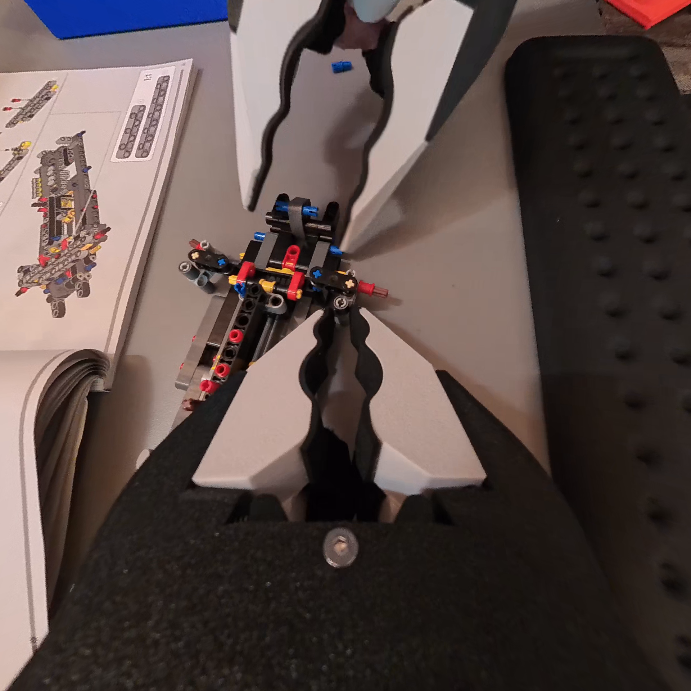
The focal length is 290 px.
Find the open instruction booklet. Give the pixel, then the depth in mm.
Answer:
[93,187], 204 mm

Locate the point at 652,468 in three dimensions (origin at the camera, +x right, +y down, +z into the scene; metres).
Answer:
(0.123, 0.049, 0.116)

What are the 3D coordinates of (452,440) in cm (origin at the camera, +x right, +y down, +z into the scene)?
(2.7, 2.4, 7.3)

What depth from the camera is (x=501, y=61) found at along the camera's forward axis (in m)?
0.23

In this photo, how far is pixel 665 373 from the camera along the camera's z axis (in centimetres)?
12.7

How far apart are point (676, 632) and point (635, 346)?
0.10 metres

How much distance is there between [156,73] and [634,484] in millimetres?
410

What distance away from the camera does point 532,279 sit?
162 millimetres

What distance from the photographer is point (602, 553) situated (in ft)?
0.37

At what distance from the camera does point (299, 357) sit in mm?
102

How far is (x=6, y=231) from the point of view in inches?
7.63

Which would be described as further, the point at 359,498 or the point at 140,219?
the point at 140,219

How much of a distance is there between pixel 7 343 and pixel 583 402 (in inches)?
11.94

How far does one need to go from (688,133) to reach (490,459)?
9.71 inches

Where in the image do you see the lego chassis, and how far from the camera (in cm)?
[276, 276], 15.8 cm

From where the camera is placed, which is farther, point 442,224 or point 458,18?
point 442,224

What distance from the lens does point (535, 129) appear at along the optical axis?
7.21 inches

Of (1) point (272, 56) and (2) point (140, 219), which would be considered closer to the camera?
(1) point (272, 56)

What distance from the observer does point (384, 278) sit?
17.3 centimetres
